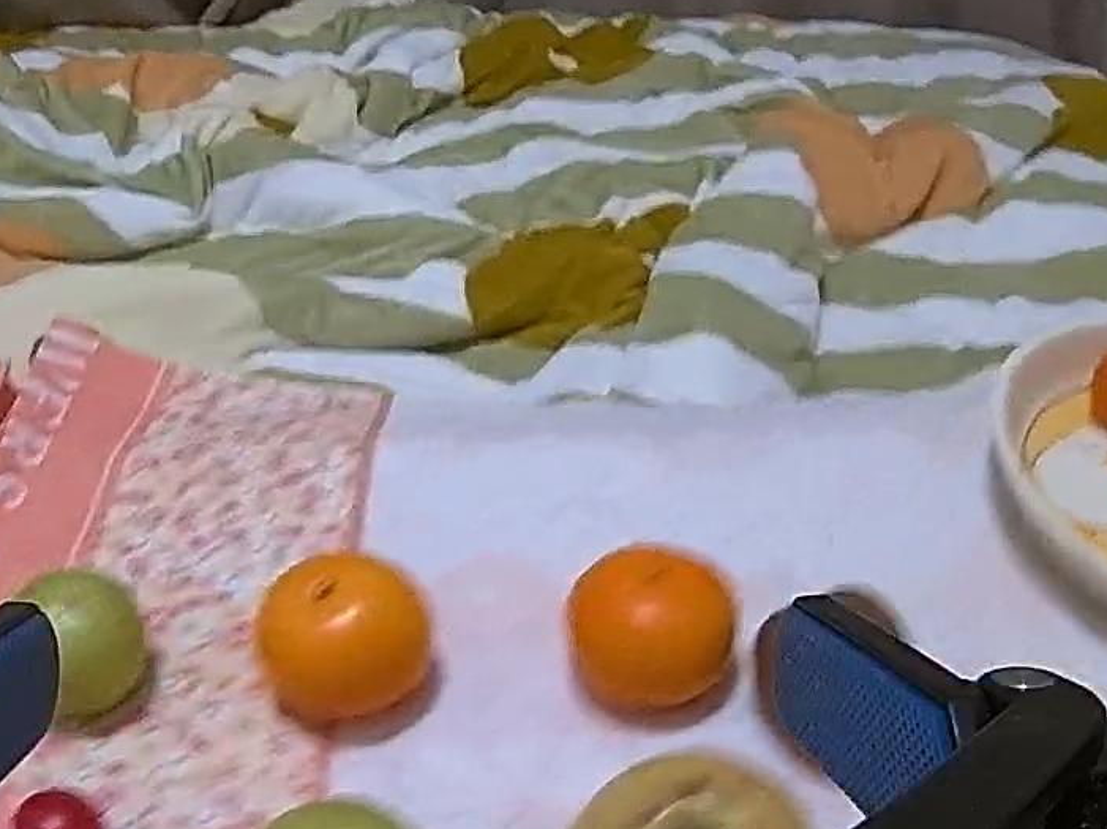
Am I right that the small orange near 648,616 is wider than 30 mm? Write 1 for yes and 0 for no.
1
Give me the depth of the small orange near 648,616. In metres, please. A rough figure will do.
0.37 m
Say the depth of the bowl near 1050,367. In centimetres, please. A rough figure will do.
47 cm
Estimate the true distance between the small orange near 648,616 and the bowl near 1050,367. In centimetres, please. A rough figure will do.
25 cm
